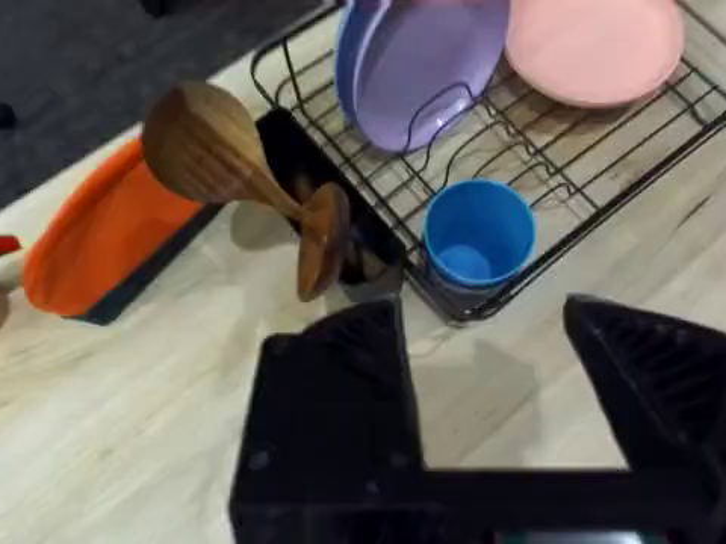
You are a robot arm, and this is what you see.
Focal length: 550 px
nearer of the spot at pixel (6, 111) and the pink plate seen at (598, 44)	The pink plate seen at (598, 44).
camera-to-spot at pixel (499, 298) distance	19.7 inches.
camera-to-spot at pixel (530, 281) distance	19.8 inches.
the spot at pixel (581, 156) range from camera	21.7 inches.
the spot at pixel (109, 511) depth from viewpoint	17.8 inches.
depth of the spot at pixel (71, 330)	19.7 inches.
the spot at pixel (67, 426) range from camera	18.6 inches.
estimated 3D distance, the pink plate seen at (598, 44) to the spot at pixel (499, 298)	11.4 inches.
